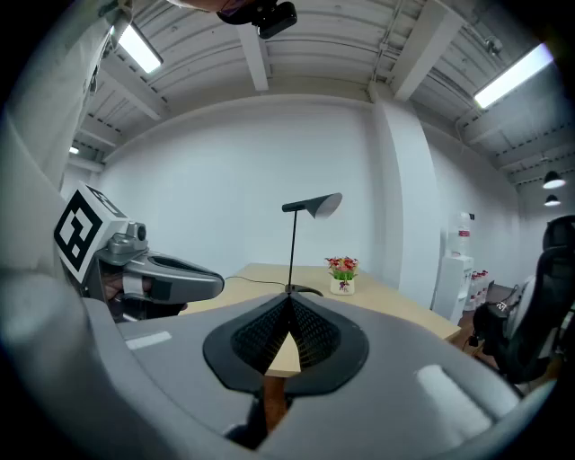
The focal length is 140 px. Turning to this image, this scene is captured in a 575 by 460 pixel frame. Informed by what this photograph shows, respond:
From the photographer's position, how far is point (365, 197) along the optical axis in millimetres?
1164

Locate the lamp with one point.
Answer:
[294, 244]

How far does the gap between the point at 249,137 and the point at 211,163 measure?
0.48 meters

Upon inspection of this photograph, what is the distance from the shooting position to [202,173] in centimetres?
125.9

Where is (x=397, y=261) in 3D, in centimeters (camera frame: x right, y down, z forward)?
(91.6, 29.0, 94.6)

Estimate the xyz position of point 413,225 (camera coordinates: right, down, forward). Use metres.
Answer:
(1.040, -0.021, 0.893)

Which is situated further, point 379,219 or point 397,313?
point 379,219

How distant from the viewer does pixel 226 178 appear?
1.24 meters

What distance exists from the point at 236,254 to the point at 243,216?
0.36 m

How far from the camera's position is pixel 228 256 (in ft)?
3.96

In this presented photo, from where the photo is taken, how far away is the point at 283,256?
117.9cm

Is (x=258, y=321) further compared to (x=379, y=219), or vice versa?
(x=379, y=219)

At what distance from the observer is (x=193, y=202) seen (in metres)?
1.25

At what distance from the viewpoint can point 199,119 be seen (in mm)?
1297

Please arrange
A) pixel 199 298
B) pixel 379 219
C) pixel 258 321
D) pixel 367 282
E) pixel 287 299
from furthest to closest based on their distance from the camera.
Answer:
1. pixel 379 219
2. pixel 367 282
3. pixel 199 298
4. pixel 287 299
5. pixel 258 321

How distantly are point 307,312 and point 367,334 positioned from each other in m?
0.04

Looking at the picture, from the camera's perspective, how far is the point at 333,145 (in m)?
1.20

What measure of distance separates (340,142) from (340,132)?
0.14m
